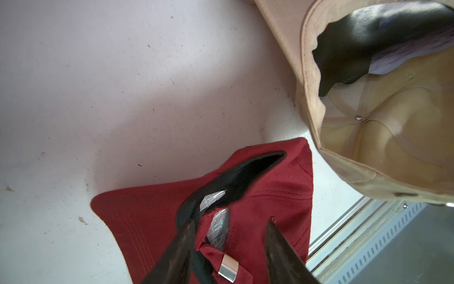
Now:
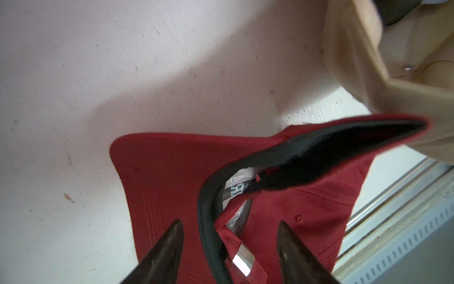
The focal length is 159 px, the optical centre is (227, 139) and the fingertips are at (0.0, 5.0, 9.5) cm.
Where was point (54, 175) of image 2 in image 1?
[71, 200]
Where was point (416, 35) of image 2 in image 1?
[366, 94]
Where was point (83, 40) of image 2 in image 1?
[111, 88]
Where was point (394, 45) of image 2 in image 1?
[351, 98]
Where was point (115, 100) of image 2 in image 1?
[133, 135]
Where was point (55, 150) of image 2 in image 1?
[75, 178]
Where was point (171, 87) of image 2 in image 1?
[181, 125]
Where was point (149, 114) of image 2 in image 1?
[161, 147]
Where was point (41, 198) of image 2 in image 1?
[57, 221]
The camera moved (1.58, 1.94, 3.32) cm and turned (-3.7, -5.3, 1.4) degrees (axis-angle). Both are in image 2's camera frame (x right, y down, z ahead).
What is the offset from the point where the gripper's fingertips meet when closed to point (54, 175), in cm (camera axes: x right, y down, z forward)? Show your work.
Same point in image 1: (71, 200)
Lens distortion: small
Corrected for the turn = (71, 200) rotated by (3.7, 5.3, -1.4) degrees = (102, 187)
Parallax in x = 102 - 54 = 48 px
Pixels from centre = 102 - 227 = -125 px
Depth = (focal length · move right - pixels from centre · move ahead) / parallax = (159 · 1.58 - (-125) · 3.32) / 48 = (251.22 - (-415)) / 48 = 666.22 / 48 = 13.9 cm
Right of the camera ≈ -15.2 cm
Down from the camera ≈ 3.0 cm
From the fingertips = (right, down, depth) - fingertips = (-15.2, 3.0, 13.9) - (0.0, 5.0, 9.5) = (-15.2, -2.0, 4.4) cm
Between the fingers? no
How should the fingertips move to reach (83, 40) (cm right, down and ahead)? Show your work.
Same point in image 1: (111, 88)
Lens distortion: small
Corrected for the turn = (111, 88) rotated by (3.7, 5.3, -1.4) degrees = (129, 83)
Parallax in x = 129 - 83 = 46 px
Pixels from centre = 129 - 227 = -98 px
Depth = (focal length · move right - pixels from centre · move ahead) / parallax = (159 · 1.58 - (-98) · 3.32) / 46 = (251.22 - (-325.36)) / 46 = 576.58 / 46 = 12.5 cm
Right of the camera ≈ -11.4 cm
Down from the camera ≈ -7.3 cm
From the fingertips = (right, down, depth) - fingertips = (-11.4, -7.3, 12.5) - (0.0, 5.0, 9.5) = (-11.4, -12.3, 3.0) cm
Between the fingers? no
